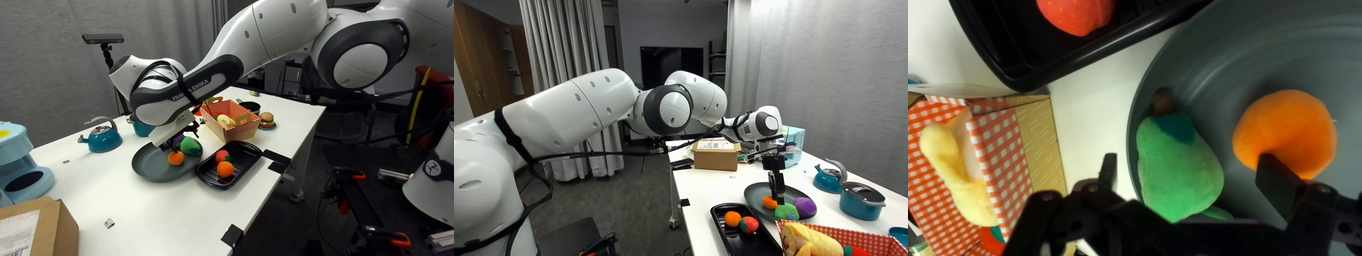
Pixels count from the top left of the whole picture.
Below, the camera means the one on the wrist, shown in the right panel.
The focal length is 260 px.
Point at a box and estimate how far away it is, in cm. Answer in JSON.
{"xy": [1041, 142], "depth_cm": 26.3}
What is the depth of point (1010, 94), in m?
0.23
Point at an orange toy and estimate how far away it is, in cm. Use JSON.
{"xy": [1289, 132], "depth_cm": 13.8}
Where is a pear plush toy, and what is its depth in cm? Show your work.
Pixel: (1179, 170)
Endpoints: (1140, 123), (1201, 212)
Apparent size = sqrt((1201 - 1140)^2 + (212 - 123)^2) = 108 px
Real size ≈ 7.0 cm
Distance from the camera = focal length * real size / apparent size = 260 * 7.0 / 108 = 16.9 cm
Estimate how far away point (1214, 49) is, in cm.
15.7
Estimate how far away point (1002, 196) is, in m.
0.21
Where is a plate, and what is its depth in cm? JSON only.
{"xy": [1244, 60], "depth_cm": 16.1}
